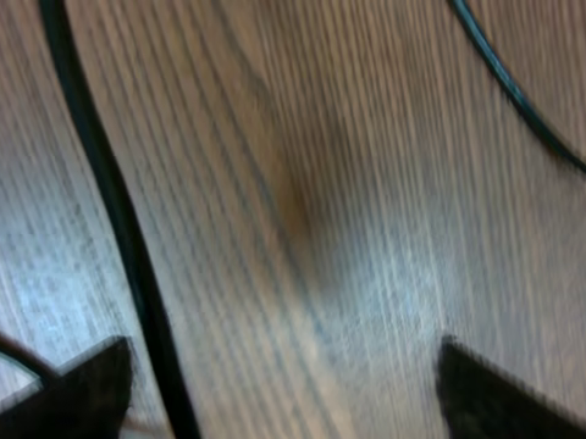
In the real scene, the point at (x=337, y=134) and the point at (x=562, y=153) are separated by 9.4 cm, point to point.
From where the picture was taken, the point at (x=337, y=134) is about 15.7 cm away.
The estimated distance from the point at (x=342, y=28) to the point at (x=300, y=306) is 11.2 cm.
The point at (x=274, y=268) and the point at (x=148, y=388) sit about 7.5 cm from each other.
The photo places the point at (x=532, y=351) at a depth of 17.6 cm.
The distance between the lens and the point at (x=274, y=268) is 16.4 cm.
